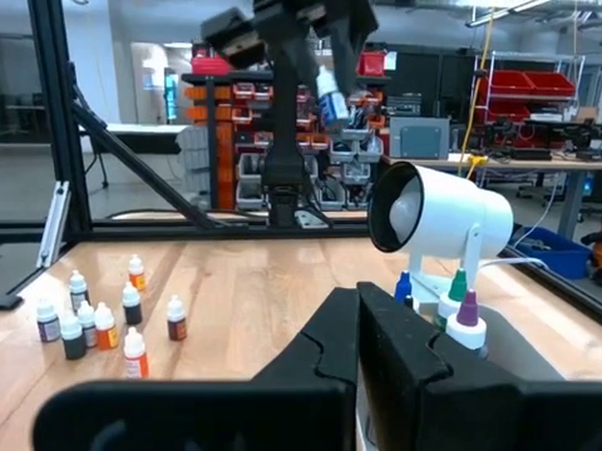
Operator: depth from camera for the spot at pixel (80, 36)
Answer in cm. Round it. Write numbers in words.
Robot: Four hundred fifty-eight centimetres.
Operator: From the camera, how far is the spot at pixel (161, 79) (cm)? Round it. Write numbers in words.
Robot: Four hundred seventy centimetres.
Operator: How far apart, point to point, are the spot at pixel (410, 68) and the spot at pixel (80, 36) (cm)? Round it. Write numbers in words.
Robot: Three hundred seventy-three centimetres.
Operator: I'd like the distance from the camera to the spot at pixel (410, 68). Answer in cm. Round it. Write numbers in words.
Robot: Four hundred sixty-six centimetres.
